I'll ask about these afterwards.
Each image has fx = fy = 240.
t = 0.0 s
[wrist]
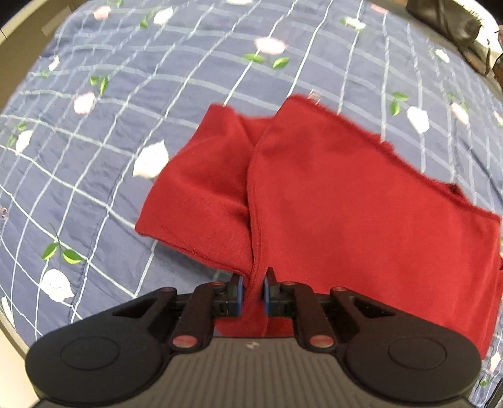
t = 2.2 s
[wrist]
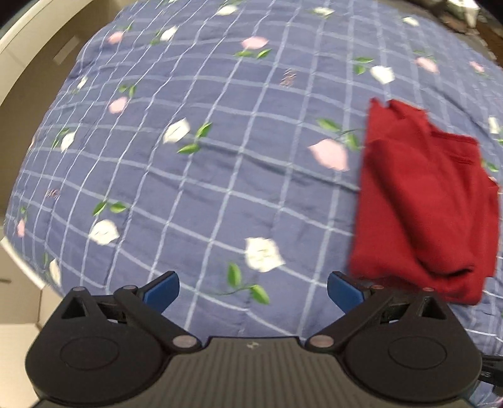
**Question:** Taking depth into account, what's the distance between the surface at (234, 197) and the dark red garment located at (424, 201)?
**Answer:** A straight line from the surface at (234, 197) to the dark red garment located at (424, 201) would be 250 millimetres long.

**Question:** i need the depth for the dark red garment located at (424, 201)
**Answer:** The depth of the dark red garment located at (424, 201) is 236 millimetres.

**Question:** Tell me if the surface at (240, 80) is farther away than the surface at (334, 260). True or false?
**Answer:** true

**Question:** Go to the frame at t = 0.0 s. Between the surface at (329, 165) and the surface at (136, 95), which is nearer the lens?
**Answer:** From the camera's viewpoint, the closer of the surface at (136, 95) and the surface at (329, 165) is the surface at (329, 165).

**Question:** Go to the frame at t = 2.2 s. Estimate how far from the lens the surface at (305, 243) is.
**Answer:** The camera is separated from the surface at (305, 243) by 279 millimetres.

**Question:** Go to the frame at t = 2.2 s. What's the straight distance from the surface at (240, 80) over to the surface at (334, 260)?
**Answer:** The distance from the surface at (240, 80) to the surface at (334, 260) is 331 millimetres.

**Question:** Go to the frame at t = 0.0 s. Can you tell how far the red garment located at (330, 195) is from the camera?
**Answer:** The depth of the red garment located at (330, 195) is 215 millimetres.

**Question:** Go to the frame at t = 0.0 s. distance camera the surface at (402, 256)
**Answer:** The surface at (402, 256) sits 210 millimetres from the camera.

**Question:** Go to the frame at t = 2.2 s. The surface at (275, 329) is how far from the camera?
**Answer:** From the lens, the surface at (275, 329) is about 254 millimetres away.

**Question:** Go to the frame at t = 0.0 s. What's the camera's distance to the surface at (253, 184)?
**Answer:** From the lens, the surface at (253, 184) is about 194 millimetres away.

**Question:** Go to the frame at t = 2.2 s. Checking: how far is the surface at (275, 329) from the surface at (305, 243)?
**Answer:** The actual distance between the surface at (275, 329) and the surface at (305, 243) is close to 110 millimetres.

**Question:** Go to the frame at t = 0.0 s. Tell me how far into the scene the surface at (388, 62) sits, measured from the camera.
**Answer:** Along the camera's viewing axis, the surface at (388, 62) is 296 millimetres out.

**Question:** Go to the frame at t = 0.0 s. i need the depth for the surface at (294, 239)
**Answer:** Measured from the camera, the surface at (294, 239) is 198 millimetres away.

